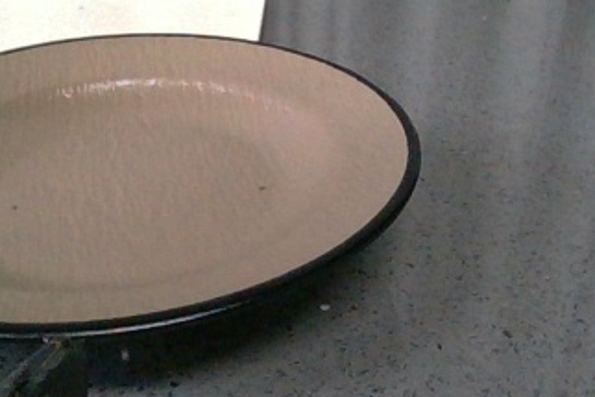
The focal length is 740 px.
The approach depth from the fingertips to the plate near (106, 185) is about 19.1 cm.
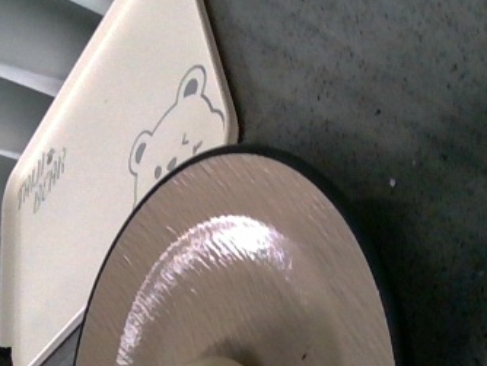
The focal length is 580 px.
The approach depth from the fingertips to the plate near (239, 263) is about 15.2 cm.
